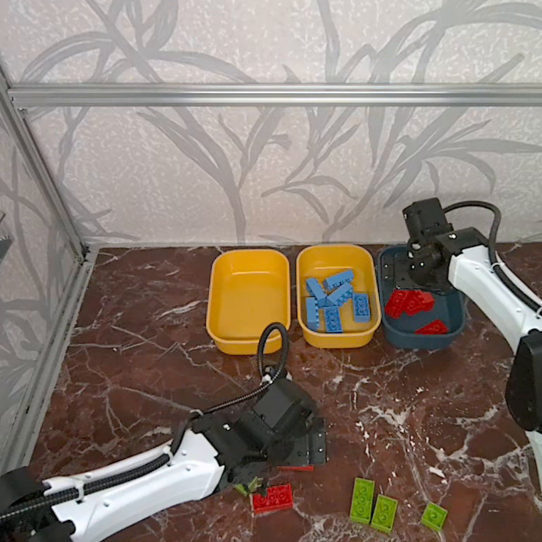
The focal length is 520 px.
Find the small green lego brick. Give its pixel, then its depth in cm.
(434, 516), 82.8 cm
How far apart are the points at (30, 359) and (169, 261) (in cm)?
35.5
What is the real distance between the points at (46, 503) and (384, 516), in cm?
54.9
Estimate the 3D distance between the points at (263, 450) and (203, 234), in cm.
72.4
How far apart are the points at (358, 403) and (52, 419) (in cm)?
56.6
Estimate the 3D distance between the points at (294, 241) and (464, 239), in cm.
56.7
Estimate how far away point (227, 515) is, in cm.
84.9
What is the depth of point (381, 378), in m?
1.008
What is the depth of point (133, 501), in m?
0.488
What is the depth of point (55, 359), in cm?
106.4
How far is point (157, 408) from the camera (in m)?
0.974
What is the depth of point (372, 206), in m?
1.192
